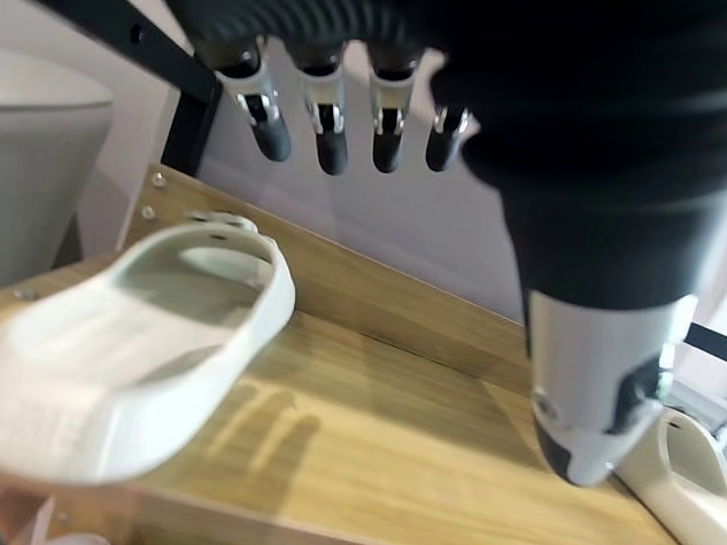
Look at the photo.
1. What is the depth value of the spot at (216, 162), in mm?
approximately 373 mm
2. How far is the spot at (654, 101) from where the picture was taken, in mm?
approximately 48 mm
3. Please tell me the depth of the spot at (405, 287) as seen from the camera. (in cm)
approximately 40.3 cm
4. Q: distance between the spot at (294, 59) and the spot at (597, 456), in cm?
approximately 15.6 cm
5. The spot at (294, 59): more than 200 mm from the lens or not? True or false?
false
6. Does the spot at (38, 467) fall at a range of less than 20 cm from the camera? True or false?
true
